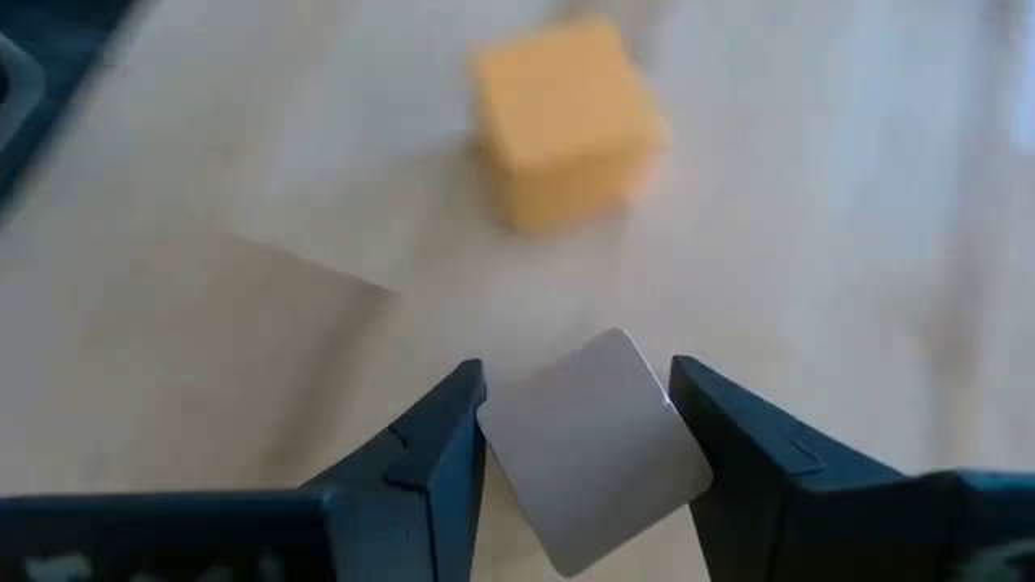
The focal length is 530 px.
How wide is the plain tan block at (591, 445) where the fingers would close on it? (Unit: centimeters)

2.9 cm.

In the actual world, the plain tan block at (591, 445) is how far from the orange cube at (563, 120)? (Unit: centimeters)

6.0 cm.

